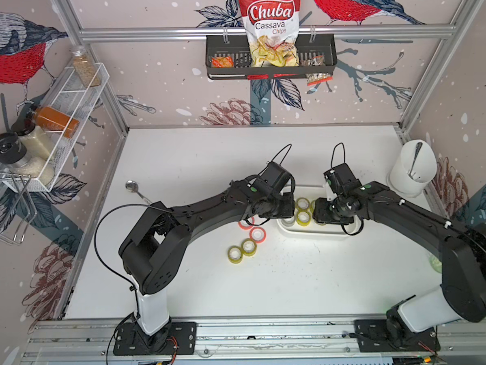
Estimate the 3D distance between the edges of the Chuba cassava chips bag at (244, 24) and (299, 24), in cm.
15.9
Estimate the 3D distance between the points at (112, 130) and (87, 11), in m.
0.474
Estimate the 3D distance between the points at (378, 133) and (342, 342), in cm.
78.1
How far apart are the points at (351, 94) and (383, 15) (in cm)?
31.9
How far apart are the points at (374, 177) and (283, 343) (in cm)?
62.4
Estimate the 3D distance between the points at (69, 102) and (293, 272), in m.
0.819
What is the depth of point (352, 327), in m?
0.775
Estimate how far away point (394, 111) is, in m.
1.237
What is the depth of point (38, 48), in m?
0.806
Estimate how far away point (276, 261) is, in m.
0.873
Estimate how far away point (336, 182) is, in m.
0.732
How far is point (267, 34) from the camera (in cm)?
85.3
